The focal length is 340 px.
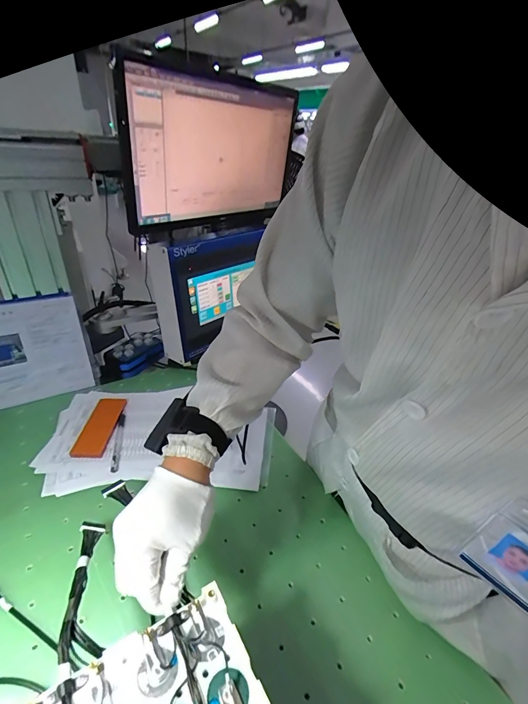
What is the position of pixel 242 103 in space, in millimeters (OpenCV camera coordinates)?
(-43, -506, 695)

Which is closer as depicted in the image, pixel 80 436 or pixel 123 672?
pixel 123 672

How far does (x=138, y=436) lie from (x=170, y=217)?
43.6 cm

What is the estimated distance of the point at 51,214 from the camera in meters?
0.610

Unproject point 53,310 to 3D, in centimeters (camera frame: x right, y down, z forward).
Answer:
(-43.3, -8.5, 70.2)

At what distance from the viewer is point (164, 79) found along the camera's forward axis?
546 mm

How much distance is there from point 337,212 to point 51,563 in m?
0.577

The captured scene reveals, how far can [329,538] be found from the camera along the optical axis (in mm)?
535

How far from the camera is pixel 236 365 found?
394mm

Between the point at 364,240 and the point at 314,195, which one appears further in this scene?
the point at 314,195

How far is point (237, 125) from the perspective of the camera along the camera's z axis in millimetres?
706

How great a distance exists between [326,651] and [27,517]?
468 mm

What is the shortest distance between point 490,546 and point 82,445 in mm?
629

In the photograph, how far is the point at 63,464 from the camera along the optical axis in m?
0.597

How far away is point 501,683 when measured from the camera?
400mm

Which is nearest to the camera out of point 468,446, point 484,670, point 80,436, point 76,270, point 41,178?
point 468,446

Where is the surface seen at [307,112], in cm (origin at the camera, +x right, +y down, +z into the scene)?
(11.4, -62.2, 88.8)

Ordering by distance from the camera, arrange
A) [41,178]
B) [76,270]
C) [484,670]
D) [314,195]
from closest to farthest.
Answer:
[314,195] < [484,670] < [41,178] < [76,270]

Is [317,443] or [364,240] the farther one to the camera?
[317,443]

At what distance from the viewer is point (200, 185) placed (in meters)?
0.682

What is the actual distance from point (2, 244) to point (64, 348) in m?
0.297

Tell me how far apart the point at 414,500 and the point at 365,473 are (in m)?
0.064

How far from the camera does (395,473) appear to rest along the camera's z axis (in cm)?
32.2
